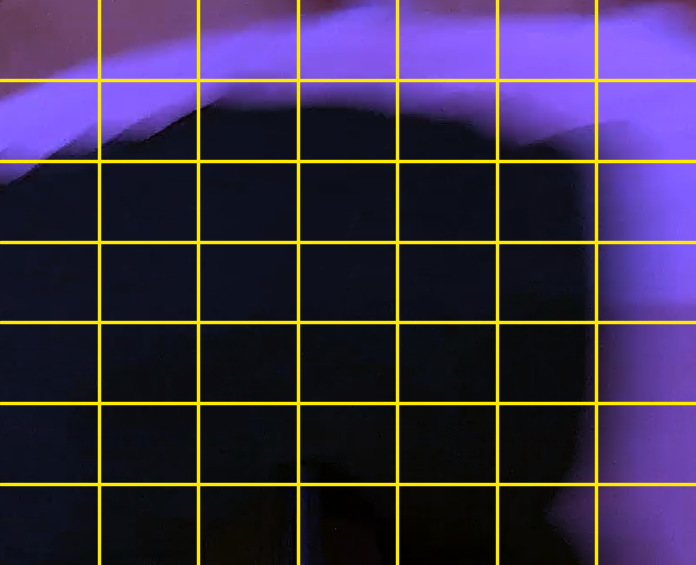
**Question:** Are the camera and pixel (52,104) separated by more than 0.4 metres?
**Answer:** nope

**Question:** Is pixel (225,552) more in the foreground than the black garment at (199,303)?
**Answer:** yep

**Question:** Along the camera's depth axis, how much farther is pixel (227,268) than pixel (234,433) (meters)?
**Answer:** In this image, pixel (227,268) is behind pixel (234,433) by roughly 0.023 metres.

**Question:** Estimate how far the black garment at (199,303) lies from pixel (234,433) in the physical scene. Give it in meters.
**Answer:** Pixel (234,433) and the black garment at (199,303) are 0.042 metres apart.

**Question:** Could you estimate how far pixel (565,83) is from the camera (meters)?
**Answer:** Pixel (565,83) has a depth from the camera of 0.169 metres.

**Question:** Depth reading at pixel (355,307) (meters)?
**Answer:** Pixel (355,307) sits 0.147 metres from the camera.

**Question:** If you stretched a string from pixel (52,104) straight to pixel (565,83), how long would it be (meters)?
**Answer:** The distance from pixel (52,104) to pixel (565,83) is 0.235 metres.

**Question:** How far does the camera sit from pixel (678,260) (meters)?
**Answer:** The camera is separated from pixel (678,260) by 0.119 metres.

